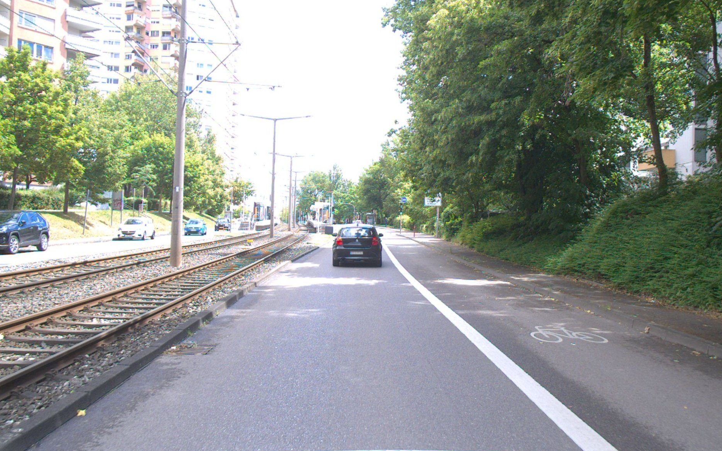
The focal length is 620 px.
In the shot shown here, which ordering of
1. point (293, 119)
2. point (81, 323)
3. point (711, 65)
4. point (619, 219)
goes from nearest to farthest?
point (81, 323) < point (711, 65) < point (619, 219) < point (293, 119)

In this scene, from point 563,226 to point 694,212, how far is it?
8659 millimetres

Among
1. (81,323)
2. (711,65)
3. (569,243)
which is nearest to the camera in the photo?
(81,323)

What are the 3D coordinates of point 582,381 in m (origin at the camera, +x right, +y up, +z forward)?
(2.20, -1.48, 6.17)

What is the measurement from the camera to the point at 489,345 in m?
7.87

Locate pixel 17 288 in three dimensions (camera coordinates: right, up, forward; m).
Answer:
(-6.84, -1.20, 12.50)

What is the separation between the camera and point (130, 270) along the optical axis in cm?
1856

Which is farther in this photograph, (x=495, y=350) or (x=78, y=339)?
(x=78, y=339)

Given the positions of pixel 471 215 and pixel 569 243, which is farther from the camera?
pixel 471 215

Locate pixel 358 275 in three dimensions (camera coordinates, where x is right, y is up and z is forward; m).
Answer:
(-0.06, -1.36, 17.92)

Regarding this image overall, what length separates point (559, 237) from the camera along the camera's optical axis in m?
20.9

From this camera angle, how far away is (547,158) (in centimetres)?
2457

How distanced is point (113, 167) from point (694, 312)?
41627mm

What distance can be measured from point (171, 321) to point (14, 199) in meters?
41.8

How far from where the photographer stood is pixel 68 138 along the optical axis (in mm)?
37470

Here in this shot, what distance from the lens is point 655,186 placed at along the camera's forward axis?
15212mm

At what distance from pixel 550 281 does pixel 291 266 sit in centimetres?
917

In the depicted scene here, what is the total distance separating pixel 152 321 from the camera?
9455 mm

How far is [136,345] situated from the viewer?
297 inches

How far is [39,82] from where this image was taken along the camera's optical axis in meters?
35.8

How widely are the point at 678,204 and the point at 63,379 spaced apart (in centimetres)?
1305

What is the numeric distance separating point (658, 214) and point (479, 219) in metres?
23.2

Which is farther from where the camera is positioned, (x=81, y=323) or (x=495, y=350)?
(x=81, y=323)
